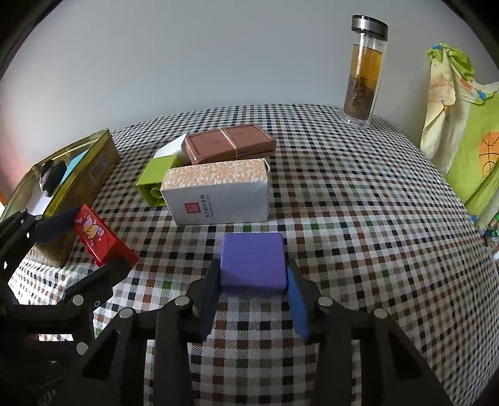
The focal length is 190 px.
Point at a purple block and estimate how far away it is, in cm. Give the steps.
Position in the image: (253, 261)
Endpoints: (220, 264), (285, 264)
Apparent span = 285 − 220 = 65 px
Actual span ≈ 3.6 cm
Depth = focal length × actual span / apparent span = 190 × 3.6 / 65 = 10.5 cm
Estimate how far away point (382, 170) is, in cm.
19.3
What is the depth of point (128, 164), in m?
0.211
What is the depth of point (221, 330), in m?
0.096
